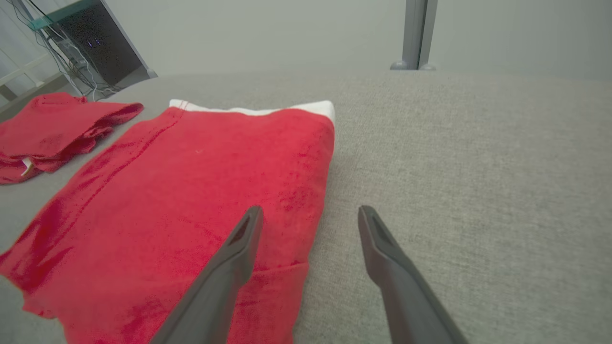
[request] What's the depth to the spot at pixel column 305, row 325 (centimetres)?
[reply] Roughly 11.7cm.
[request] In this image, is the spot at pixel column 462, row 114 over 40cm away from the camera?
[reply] Nope.
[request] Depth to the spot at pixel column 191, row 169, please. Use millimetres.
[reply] Roughly 137mm.
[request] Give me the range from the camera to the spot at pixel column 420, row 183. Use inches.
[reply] Roughly 6.1in.
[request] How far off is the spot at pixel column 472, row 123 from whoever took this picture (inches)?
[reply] Roughly 7.3in.
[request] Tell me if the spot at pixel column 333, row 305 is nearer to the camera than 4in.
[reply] Nope.
